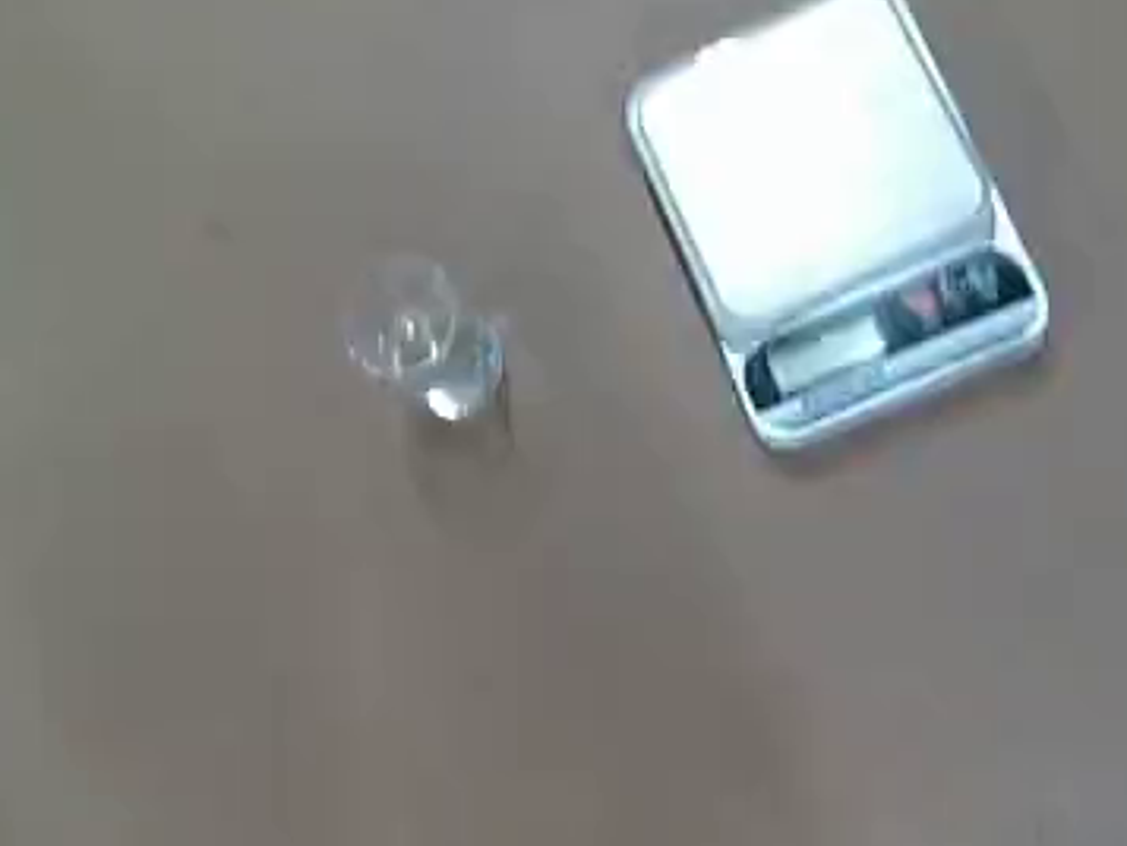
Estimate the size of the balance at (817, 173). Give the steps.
Actual span ~ 20.5 cm
Edge pixels: (754, 29), (917, 402)
Span in the image = sqrt((917 - 754)**2 + (402 - 29)**2) = 407 px
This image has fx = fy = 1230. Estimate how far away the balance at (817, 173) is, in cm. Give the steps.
Depth = focal length * actual span / span in the image = 1230 * 20.5 / 407 = 62.0 cm
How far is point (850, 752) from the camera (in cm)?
56.9
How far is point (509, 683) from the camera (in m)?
0.61
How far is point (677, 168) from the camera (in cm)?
60.1
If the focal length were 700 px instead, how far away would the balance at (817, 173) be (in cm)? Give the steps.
Depth = focal length * actual span / span in the image = 700 * 20.5 / 407 = 35.3 cm
